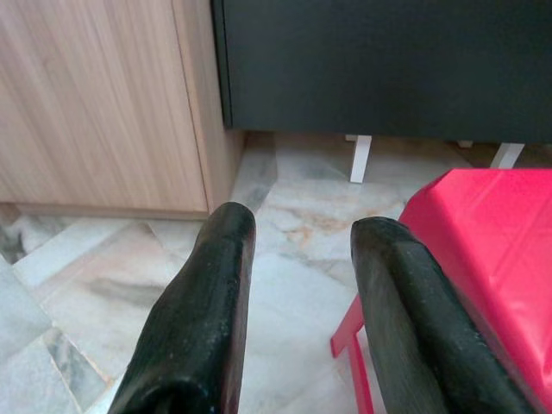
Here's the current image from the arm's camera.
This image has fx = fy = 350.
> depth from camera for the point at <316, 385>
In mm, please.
611 mm.
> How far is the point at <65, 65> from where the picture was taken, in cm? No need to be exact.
60 cm.
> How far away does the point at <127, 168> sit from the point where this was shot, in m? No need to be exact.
0.74 m.
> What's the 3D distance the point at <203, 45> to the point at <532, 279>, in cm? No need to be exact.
63 cm.
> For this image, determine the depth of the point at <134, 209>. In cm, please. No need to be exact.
83 cm.
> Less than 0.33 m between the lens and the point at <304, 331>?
No.
